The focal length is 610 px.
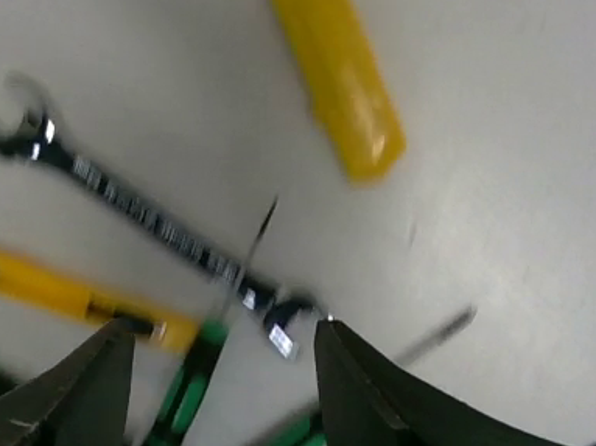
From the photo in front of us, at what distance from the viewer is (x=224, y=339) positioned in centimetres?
21.9

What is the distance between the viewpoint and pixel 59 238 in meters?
0.22

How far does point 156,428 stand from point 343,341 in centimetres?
12.4

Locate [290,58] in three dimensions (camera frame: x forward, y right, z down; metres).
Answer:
(0.206, -0.003, -0.055)

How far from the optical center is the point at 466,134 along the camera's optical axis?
0.682 ft

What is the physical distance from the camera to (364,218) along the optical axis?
0.21 m

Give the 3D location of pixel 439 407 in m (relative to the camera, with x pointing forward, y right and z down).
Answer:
(0.092, 0.021, 0.027)

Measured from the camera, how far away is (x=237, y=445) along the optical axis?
22.8cm

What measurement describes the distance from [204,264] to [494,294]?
100 mm

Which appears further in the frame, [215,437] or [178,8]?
[215,437]

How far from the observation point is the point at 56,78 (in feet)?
0.69

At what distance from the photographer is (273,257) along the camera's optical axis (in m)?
0.22

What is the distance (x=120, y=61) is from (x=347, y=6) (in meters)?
0.08

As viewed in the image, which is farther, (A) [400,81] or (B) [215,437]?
(B) [215,437]

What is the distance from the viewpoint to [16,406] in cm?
8.7

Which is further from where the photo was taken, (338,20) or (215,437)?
(215,437)

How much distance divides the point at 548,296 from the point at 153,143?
5.70 inches

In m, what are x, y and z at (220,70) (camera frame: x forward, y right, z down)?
(0.208, -0.027, -0.052)

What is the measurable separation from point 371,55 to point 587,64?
6.8 centimetres

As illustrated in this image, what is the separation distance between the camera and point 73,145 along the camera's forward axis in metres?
0.21

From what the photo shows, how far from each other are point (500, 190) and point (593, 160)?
0.098 feet
